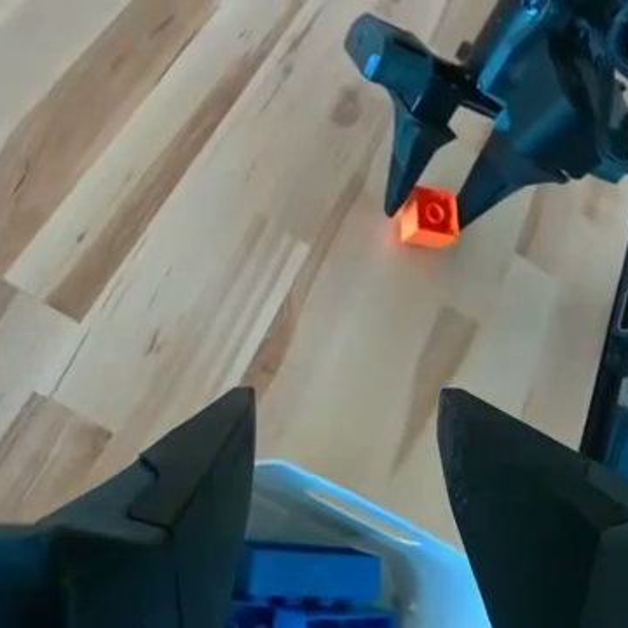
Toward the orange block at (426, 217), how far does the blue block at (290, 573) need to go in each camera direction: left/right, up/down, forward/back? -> right 8.5 cm; up 18.3 cm; forward 10.3 cm
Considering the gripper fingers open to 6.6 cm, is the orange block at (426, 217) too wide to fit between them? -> no
